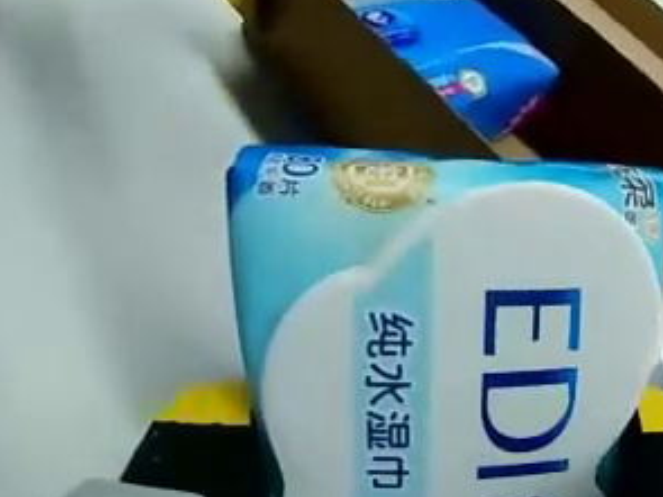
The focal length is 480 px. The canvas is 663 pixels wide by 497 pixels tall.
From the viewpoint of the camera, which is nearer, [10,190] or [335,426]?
[335,426]

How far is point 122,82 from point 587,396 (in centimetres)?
28.9

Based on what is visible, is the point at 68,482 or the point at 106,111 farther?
the point at 106,111

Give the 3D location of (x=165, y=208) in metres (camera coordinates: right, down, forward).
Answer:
(-0.083, -0.018, 0.226)

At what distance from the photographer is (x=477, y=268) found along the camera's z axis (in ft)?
0.241

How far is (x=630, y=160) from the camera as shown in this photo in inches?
9.65

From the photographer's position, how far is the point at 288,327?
78 mm

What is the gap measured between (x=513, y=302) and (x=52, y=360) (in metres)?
0.186

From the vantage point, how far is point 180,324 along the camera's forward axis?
198 millimetres

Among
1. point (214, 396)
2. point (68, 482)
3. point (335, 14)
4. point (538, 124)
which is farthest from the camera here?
point (538, 124)

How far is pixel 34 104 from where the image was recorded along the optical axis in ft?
0.789

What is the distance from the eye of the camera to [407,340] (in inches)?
2.98

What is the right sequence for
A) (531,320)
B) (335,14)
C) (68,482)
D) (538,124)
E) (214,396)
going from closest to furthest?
1. (531,320)
2. (214,396)
3. (68,482)
4. (335,14)
5. (538,124)

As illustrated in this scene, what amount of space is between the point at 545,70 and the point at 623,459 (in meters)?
0.248

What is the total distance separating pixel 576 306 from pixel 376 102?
0.496 ft

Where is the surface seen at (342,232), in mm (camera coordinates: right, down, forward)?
(2, -3, 77)

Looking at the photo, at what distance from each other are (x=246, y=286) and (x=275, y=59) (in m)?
0.232

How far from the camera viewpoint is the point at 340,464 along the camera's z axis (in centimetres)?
7.9

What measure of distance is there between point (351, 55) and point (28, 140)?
0.189m

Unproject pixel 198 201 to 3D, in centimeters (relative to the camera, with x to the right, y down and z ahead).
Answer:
(-6.7, -2.2, 23.2)

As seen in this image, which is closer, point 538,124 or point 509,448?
point 509,448

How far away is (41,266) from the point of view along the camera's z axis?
195mm

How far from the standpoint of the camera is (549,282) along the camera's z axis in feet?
0.238
